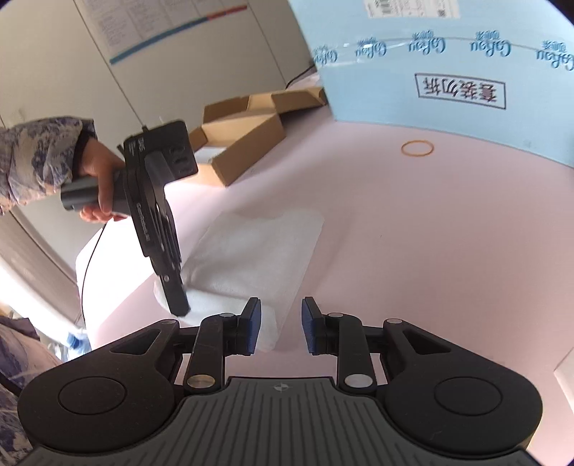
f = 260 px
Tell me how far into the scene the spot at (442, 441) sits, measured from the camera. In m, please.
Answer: 0.031 meters
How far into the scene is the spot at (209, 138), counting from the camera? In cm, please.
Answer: 64.3 centimeters
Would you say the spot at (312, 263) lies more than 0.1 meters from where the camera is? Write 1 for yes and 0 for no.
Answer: 1
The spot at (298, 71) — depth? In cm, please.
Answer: 202.1 centimeters
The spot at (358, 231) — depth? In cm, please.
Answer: 25.1 centimeters
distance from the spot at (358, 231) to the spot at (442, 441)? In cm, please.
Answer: 22.9 centimeters
